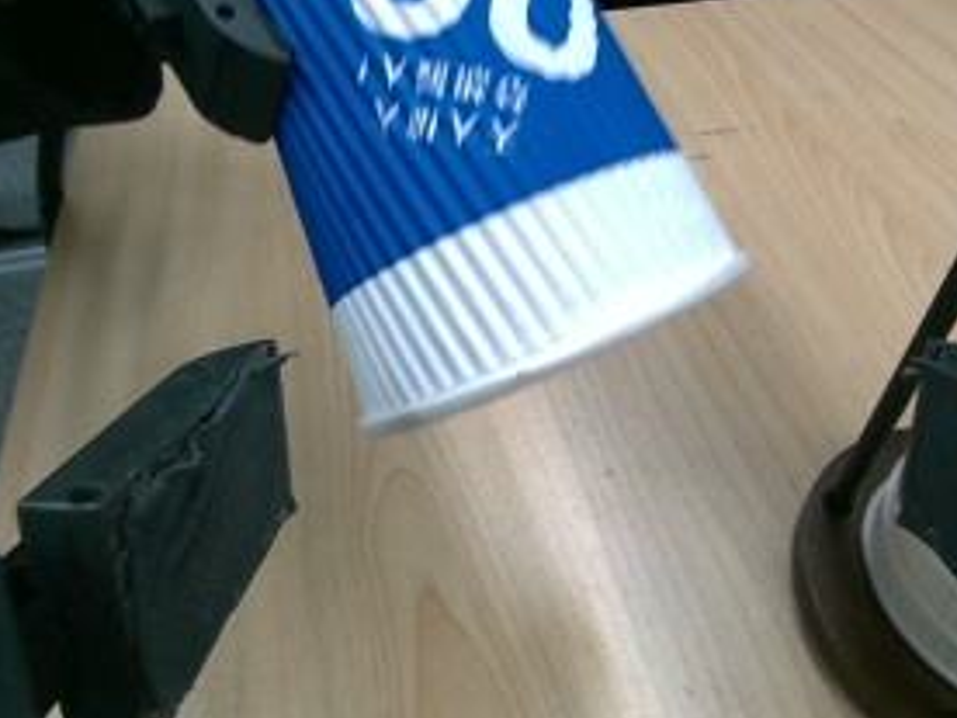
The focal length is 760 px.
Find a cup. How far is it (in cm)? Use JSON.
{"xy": [490, 171], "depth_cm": 11.1}
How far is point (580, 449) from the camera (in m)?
0.253
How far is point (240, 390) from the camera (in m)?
0.076
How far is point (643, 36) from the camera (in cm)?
46.5
